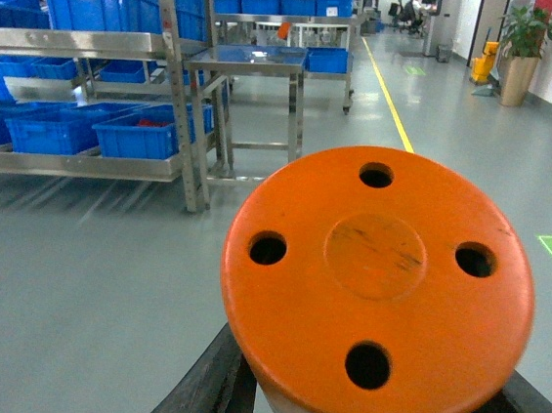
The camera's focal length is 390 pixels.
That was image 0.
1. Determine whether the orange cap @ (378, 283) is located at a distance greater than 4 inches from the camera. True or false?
False
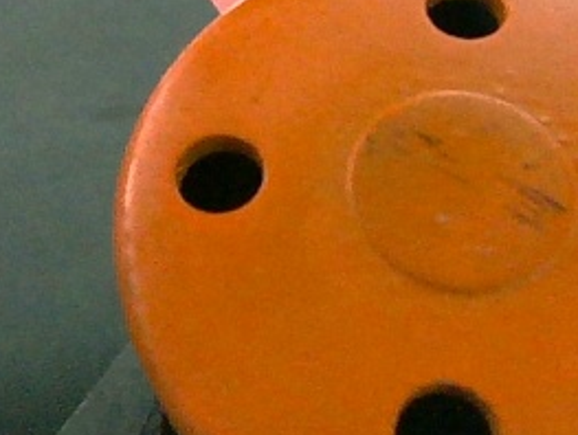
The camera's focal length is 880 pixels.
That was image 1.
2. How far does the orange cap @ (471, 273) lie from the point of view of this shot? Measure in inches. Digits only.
2.6
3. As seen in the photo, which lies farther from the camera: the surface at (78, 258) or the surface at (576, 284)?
surface at (78, 258)
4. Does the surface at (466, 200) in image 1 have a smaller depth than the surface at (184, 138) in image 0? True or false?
True
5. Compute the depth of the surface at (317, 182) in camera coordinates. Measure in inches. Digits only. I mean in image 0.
2.7
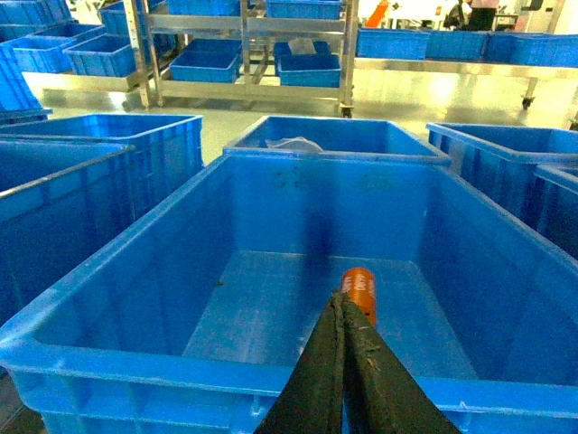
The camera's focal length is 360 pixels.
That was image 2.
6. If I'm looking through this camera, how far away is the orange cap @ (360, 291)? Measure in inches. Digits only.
16.7
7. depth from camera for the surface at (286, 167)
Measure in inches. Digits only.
20.8
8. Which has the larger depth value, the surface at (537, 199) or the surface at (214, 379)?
surface at (537, 199)
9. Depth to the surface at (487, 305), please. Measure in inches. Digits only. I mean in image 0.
2.5
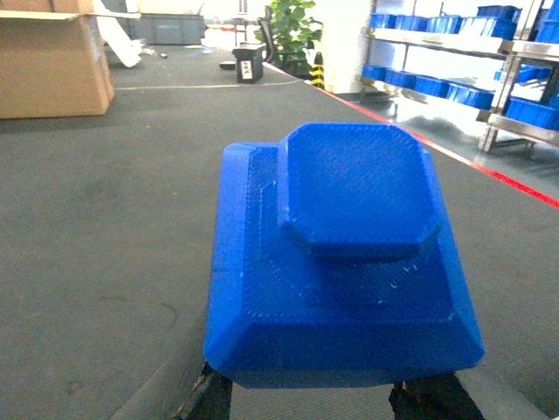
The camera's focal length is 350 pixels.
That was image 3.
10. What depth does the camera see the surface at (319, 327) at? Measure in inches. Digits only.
2.5
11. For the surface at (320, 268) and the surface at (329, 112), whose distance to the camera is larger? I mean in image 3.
surface at (329, 112)
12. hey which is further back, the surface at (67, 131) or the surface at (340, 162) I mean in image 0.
surface at (67, 131)
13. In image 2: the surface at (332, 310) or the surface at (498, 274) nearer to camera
surface at (332, 310)
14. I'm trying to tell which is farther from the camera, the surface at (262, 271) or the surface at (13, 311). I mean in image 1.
surface at (13, 311)
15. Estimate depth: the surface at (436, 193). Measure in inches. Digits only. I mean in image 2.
19.6
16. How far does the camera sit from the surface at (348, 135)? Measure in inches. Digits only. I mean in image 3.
2.8
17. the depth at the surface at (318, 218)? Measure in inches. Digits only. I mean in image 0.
2.6
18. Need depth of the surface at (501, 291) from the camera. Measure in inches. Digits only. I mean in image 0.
2.5
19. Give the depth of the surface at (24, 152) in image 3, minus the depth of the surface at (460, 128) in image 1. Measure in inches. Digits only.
26.8
